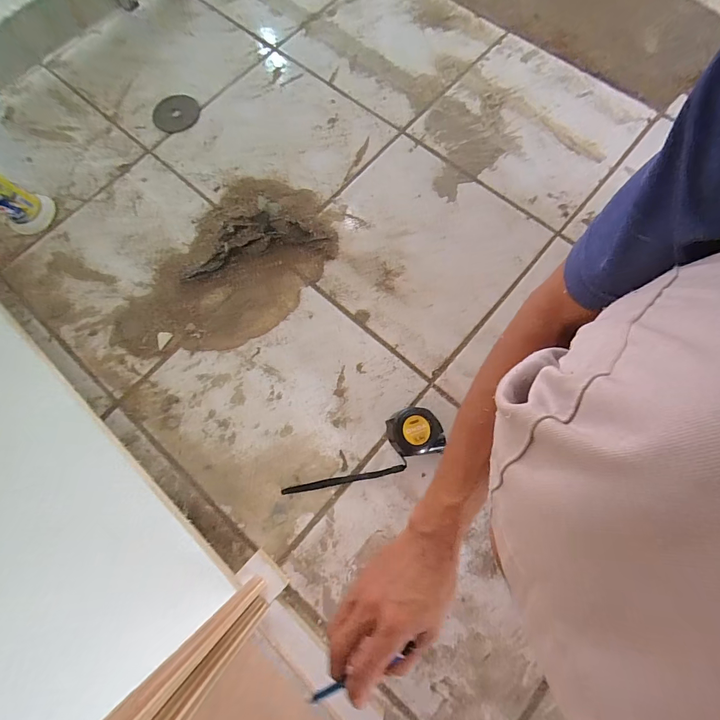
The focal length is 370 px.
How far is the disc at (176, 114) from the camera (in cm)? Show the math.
Edge pixels: (152, 114), (200, 114)
Physical size ≈ 8.3 cm
Size in pixels = 200 - 152 = 48 px
Depth = focal length · physical size / size in pixels = 370 · 8.3 / 48 = 64.0 cm
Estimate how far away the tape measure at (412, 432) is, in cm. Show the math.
Edge pixels: (385, 434), (444, 434)
Physical size ≈ 7.4 cm
Size in pixels = 444 - 385 = 59 px
Depth = focal length · physical size / size in pixels = 370 · 7.4 / 59 = 46.4 cm
